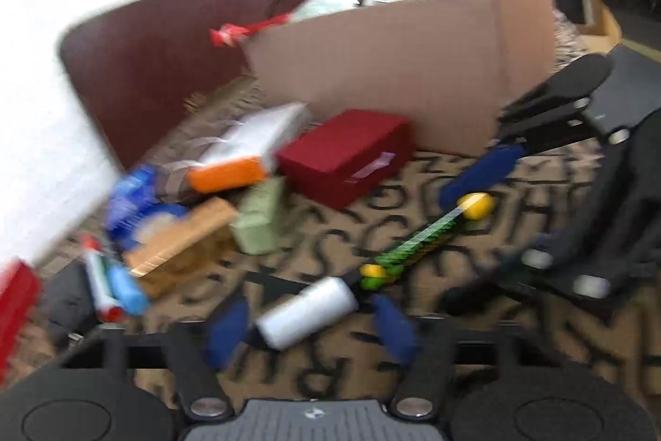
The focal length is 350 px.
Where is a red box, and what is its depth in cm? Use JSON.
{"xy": [382, 139], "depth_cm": 22.5}
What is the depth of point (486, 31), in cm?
15.9
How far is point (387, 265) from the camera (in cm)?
15.5
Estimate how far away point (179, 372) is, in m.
0.074
